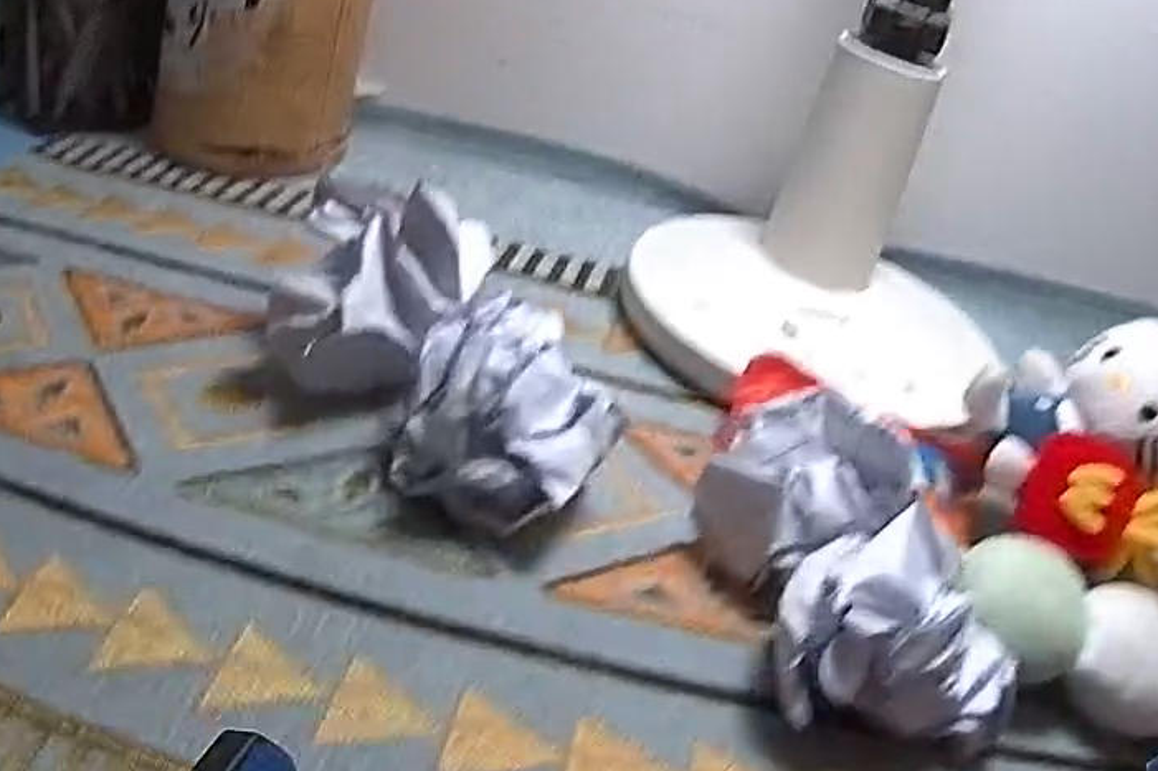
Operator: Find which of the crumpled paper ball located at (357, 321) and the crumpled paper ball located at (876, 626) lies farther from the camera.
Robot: crumpled paper ball located at (357, 321)
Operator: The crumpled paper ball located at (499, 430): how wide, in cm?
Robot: 5.4
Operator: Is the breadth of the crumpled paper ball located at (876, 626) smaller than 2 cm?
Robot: no
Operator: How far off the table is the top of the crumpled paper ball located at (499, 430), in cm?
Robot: 4.8
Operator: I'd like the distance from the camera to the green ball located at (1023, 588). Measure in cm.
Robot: 26.1
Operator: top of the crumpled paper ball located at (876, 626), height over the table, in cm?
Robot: 4.9
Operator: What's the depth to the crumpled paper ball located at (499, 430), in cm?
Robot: 25.1
